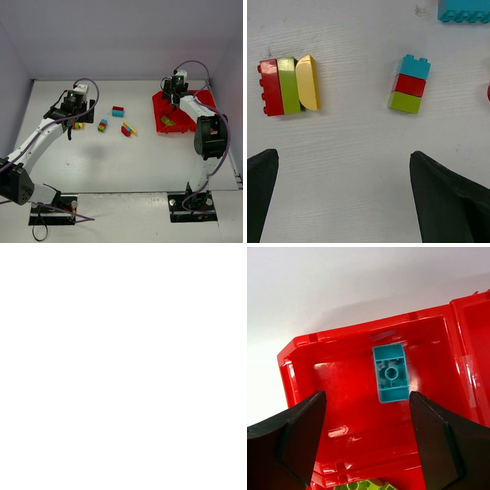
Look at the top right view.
[request] Estimate depth: the white table @ (x=341, y=132). Round it. Answer in a sentence.
[reply] From the viewpoint of this photo, the white table @ (x=341, y=132) is 12 inches away.
[request] How far is the surface at (x=302, y=4) from the surface at (x=320, y=87)? Round it. Answer in a sentence.
[reply] The straight-line distance between the surface at (x=302, y=4) and the surface at (x=320, y=87) is 4 inches.
[request] How far is the white table @ (x=341, y=132) to the surface at (x=256, y=228)? Round it. Answer in a sentence.
[reply] The distance of the white table @ (x=341, y=132) from the surface at (x=256, y=228) is about 8 inches.
[request] How far into the scene is the surface at (x=401, y=0), counting from the camera? Round it. Answer in a sentence.
[reply] The range from the camera to the surface at (x=401, y=0) is 12 inches.
